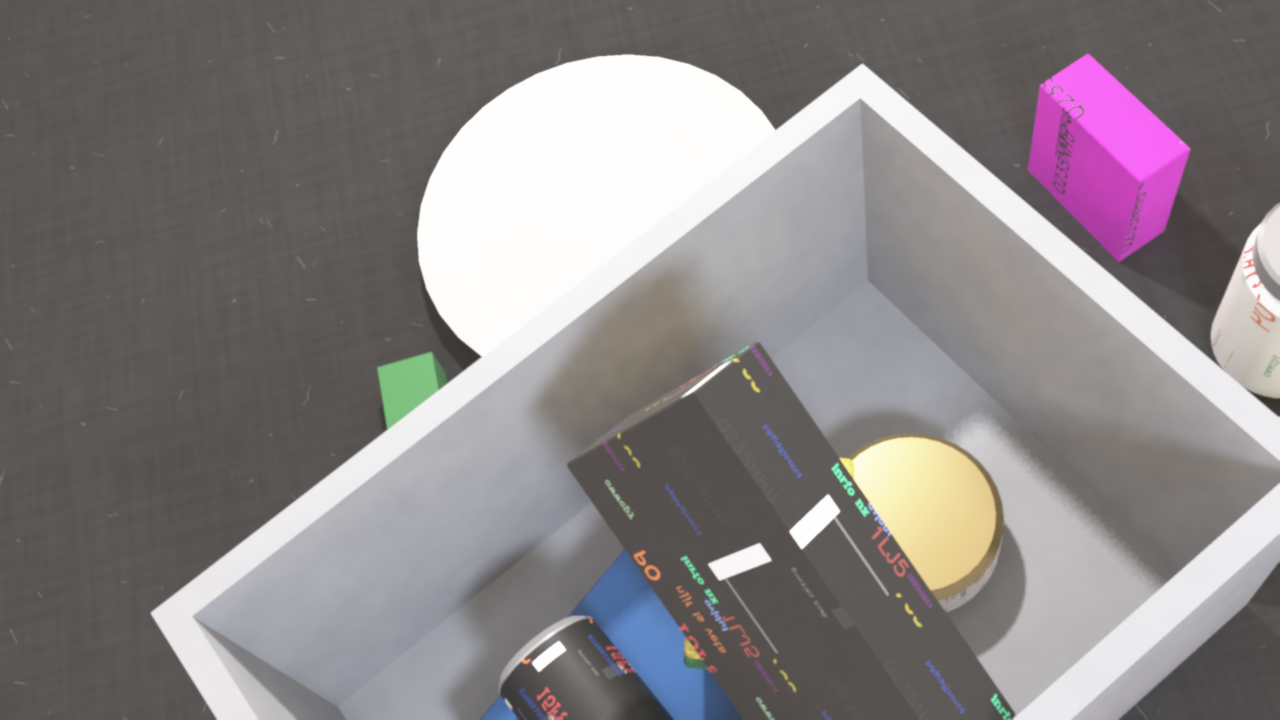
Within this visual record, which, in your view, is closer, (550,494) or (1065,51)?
(550,494)

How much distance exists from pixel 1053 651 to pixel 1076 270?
0.201m

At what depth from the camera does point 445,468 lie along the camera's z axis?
623 mm

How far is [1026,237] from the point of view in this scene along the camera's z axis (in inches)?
23.11

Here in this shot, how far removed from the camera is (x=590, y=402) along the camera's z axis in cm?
66.8

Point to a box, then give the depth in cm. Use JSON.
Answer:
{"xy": [1105, 157], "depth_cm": 70.8}

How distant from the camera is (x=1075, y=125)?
716mm

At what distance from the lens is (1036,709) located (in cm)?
50.7

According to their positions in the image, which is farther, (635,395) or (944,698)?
(635,395)

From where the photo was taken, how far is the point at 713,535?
1.715ft

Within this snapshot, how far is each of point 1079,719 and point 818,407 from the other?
25.7cm

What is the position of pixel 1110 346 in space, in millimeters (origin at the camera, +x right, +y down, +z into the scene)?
(191, -5, 585)

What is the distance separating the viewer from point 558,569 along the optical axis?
0.735m

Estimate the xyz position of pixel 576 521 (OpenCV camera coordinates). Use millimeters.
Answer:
(-33, 84, 745)

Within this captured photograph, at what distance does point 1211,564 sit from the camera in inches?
20.41

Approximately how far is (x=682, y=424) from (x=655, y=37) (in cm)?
43.1

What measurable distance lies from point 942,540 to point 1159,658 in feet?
0.420

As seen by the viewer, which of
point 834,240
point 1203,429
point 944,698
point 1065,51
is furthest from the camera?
point 1065,51
